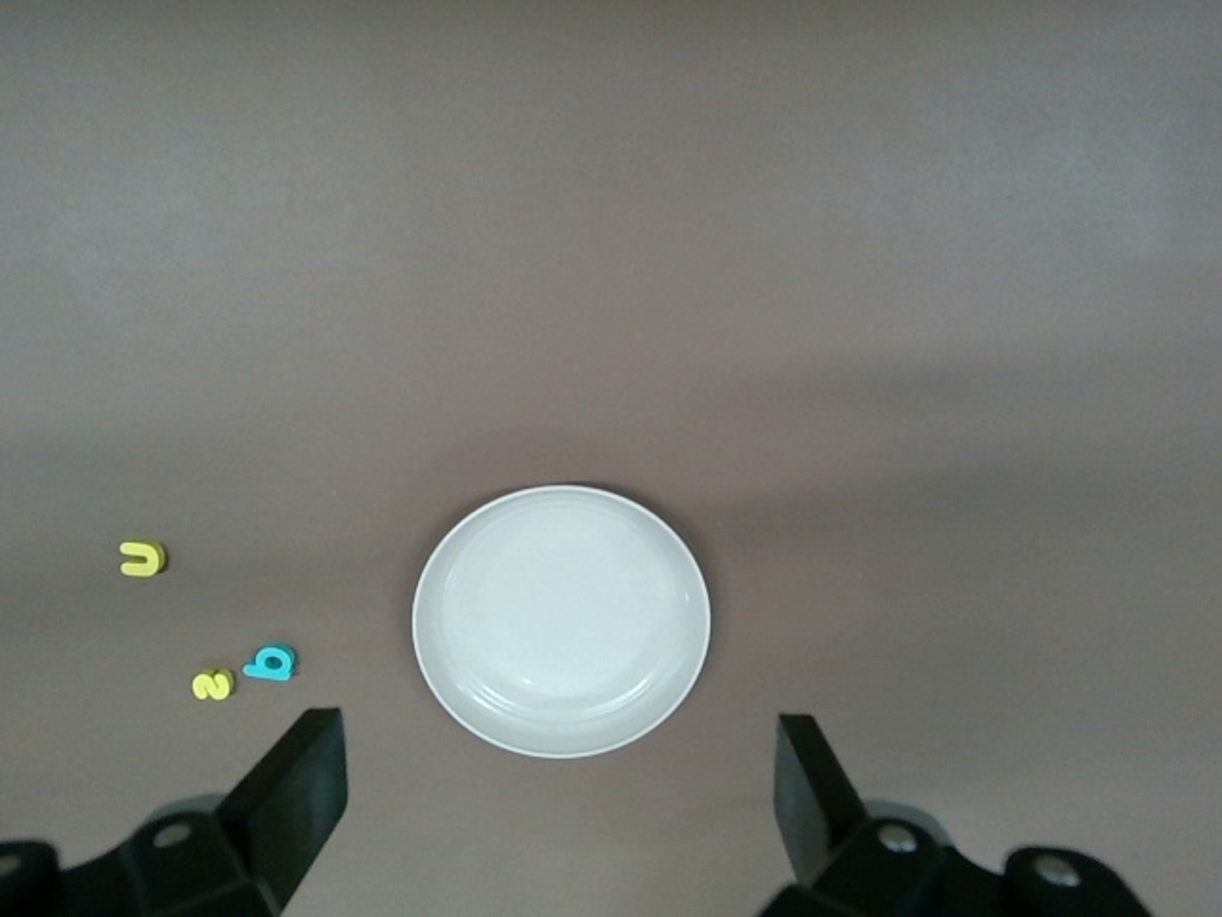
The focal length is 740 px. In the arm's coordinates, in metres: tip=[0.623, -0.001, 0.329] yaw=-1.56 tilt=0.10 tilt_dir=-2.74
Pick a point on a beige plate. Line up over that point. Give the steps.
Beige plate: at (562, 619)
Where the gripper would land: (574, 446)
Error right in the picture: about -0.011 m
Error up in the picture: about -0.123 m
Picture right, in the arm's axes = (cos(yaw), sin(yaw)) = (cos(-1.56), sin(-1.56)) = (0.011, -1.000)
Picture up, in the arm's axes = (-sin(yaw), cos(yaw)) = (1.000, 0.011)
Move = error right * picture right + error up * picture up = -0.011 * (0.011, -1.000) + (-0.123) * (1.000, 0.011) = (-0.123, 0.010) m
Goal = tip + move = (0.623, -0.001) + (-0.123, 0.010) = (0.500, 0.009) m
Length of the move = sqrt((-0.123)^2 + 0.010^2) = 0.123 m
Lined up before the move (within 0.02 m)? 0.123 >= 0.02, so no
